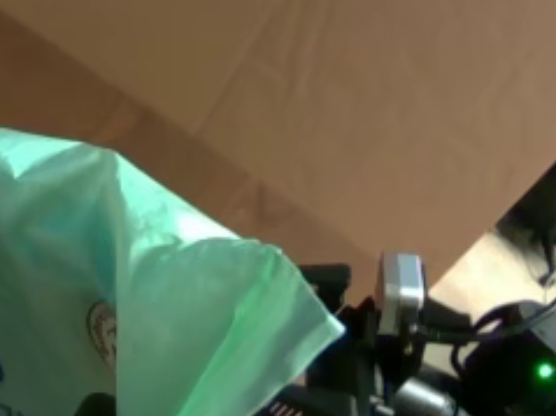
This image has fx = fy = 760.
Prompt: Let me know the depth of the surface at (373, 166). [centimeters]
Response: 104.3

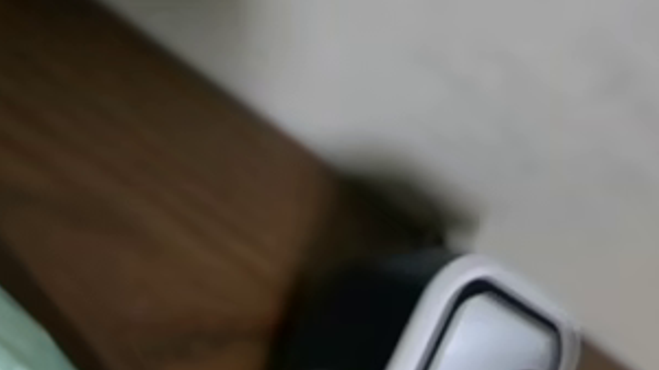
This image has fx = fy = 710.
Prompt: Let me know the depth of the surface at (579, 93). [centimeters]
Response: 23.3

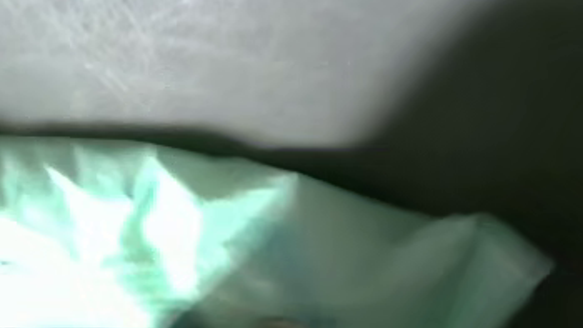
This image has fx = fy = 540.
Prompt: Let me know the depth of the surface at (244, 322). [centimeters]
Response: 7.1

